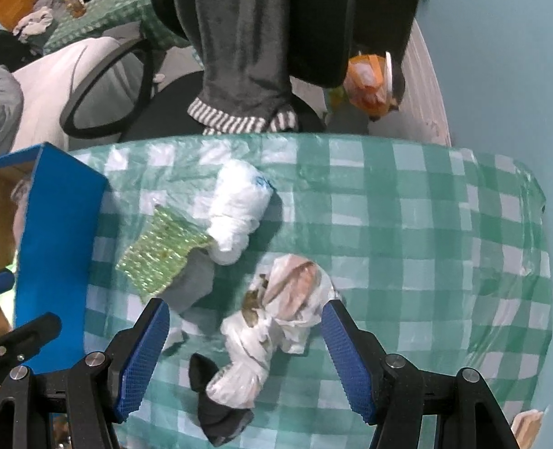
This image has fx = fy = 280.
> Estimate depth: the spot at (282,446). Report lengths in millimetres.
About 216 mm.
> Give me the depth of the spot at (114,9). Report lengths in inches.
About 38.9 in.
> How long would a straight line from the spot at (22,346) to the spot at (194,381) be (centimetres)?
About 15.4 cm.
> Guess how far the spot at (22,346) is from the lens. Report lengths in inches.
About 3.7 in.
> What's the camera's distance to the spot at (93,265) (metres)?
About 0.285 m.
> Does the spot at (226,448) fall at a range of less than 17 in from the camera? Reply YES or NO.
YES.
